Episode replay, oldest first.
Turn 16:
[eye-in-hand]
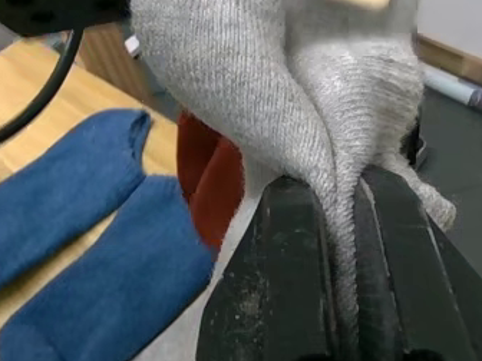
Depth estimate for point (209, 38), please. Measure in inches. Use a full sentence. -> By my estimate, point (209, 38) is 3.4 in from the camera.
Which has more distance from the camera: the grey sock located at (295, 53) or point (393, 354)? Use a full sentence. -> Comparing point (393, 354) with the grey sock located at (295, 53), the object at greater depth is the grey sock located at (295, 53).
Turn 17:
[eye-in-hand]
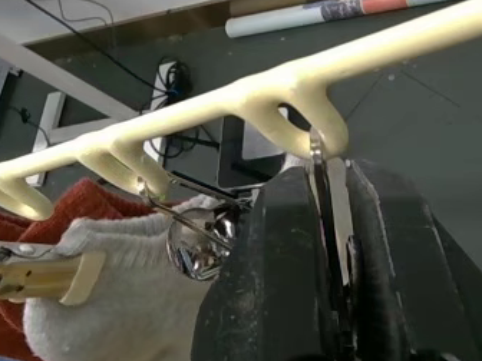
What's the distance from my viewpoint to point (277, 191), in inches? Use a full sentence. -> The camera is separated from point (277, 191) by 3.3 in.
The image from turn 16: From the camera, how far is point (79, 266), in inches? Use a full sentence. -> The camera's distance to point (79, 266) comes out to 14.6 in.
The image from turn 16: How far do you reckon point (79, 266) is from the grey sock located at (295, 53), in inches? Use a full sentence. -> The actual distance between point (79, 266) and the grey sock located at (295, 53) is close to 11.9 in.
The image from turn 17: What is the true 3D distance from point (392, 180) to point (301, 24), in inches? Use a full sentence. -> The actual distance between point (392, 180) and point (301, 24) is close to 51.0 in.
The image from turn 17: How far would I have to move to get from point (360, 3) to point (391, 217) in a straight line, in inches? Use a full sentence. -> Between point (360, 3) and point (391, 217), the distance is 48.6 in.
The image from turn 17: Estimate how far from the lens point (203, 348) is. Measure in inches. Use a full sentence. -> Looking through the camera, point (203, 348) is about 2.6 in away.
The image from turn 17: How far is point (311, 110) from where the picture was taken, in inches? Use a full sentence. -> Point (311, 110) lies at roughly 3.8 in from the camera.
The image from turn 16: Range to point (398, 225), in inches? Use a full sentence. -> From where the picture was taken, point (398, 225) is about 2.9 in away.
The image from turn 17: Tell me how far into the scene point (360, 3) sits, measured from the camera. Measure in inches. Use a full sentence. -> Point (360, 3) sits 47.9 in from the camera.
